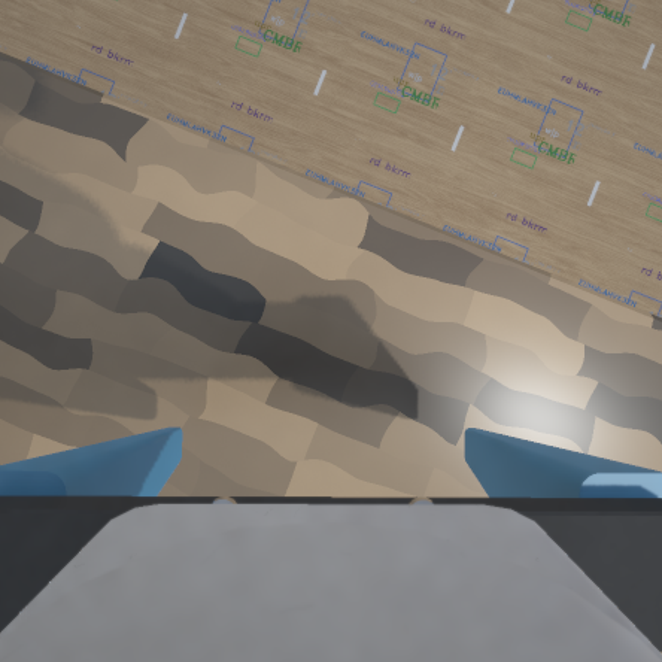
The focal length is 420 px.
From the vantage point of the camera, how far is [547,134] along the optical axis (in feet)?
2.758

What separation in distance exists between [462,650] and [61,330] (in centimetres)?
17.9

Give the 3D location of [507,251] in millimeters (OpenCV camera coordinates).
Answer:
(364, -166, 860)

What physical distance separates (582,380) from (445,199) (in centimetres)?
75.1

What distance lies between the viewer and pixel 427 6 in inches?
31.92

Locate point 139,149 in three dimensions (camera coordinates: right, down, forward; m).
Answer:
(-0.073, -0.070, 0.155)

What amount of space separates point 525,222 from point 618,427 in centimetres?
78.9

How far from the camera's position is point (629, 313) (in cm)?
16.6

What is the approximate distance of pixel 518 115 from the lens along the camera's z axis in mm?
836

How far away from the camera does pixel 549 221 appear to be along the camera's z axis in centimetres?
85.7

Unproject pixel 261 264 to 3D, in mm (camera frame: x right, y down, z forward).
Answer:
(-27, -26, 160)

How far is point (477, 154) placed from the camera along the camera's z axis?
33.09 inches

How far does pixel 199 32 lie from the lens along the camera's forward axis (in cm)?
80.3

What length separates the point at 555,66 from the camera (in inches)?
32.63

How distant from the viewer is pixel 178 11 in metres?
0.798
